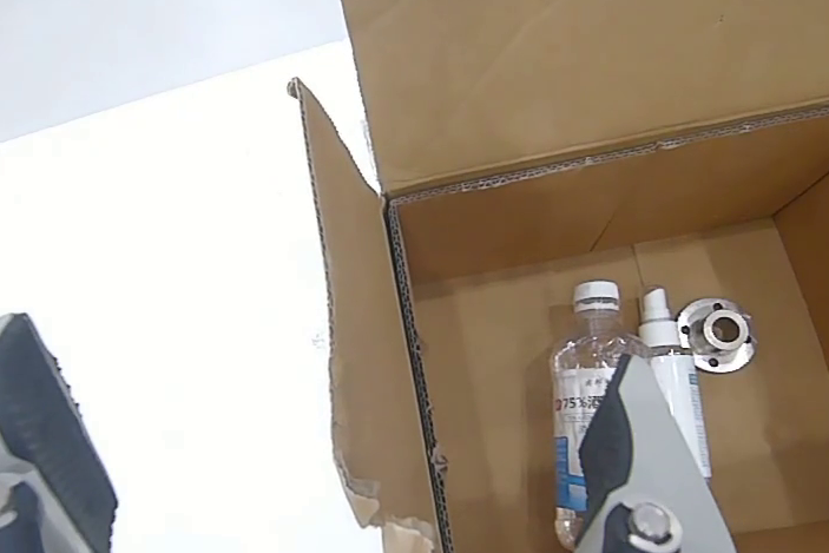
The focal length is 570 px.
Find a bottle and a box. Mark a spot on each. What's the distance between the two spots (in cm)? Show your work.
Bottle: at (676, 372), depth ≈ 37.4 cm
Box: at (681, 78), depth ≈ 27.7 cm
Difference across the image ≈ 16.5 cm
Depth difference = 37.4 - 27.7 = 9.7 cm
Distance = √(difference across the image² + depth difference²) = √(16.5² + 9.7²) = 19.1 cm
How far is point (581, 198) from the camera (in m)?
0.347
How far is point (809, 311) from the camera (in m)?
0.405
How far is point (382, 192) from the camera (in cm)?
31.6
